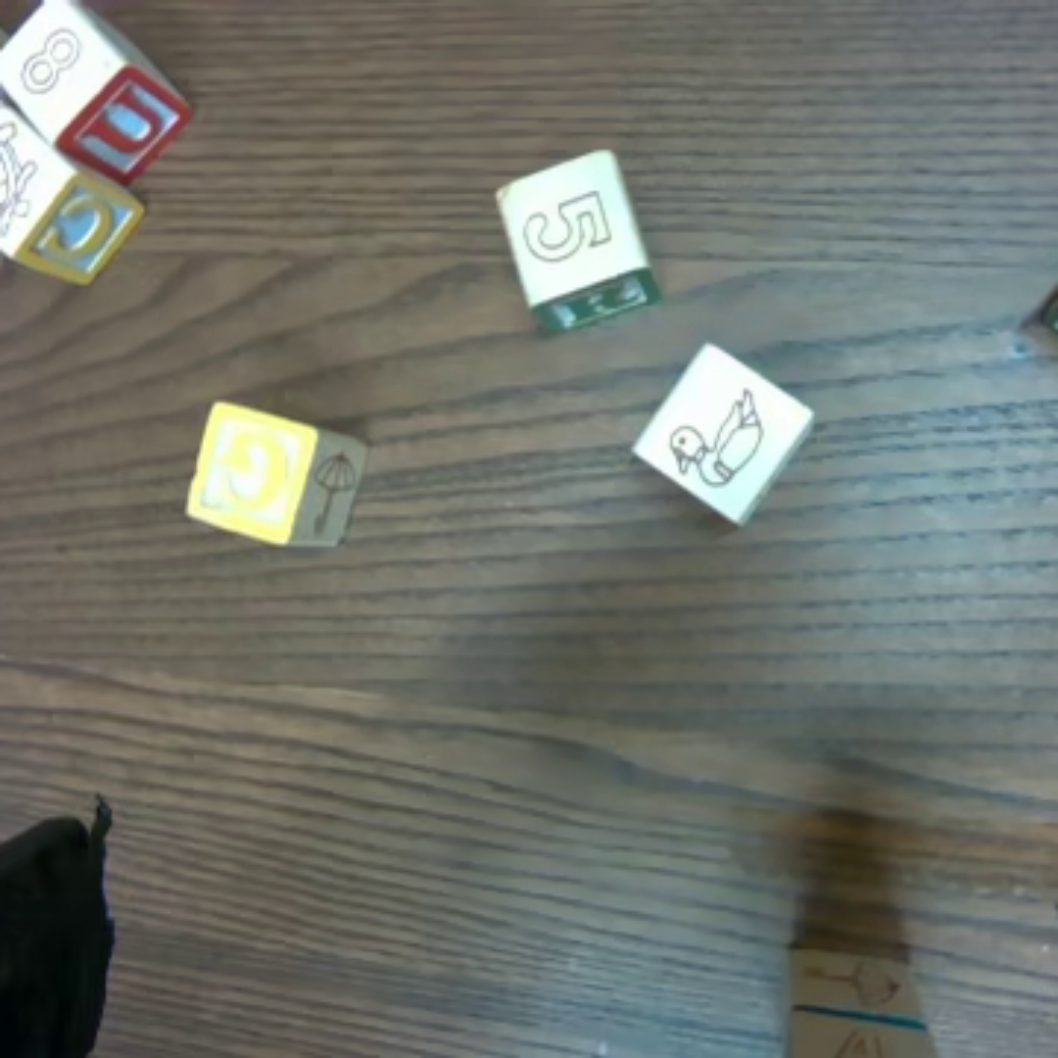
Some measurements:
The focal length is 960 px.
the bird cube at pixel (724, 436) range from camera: 8 inches.
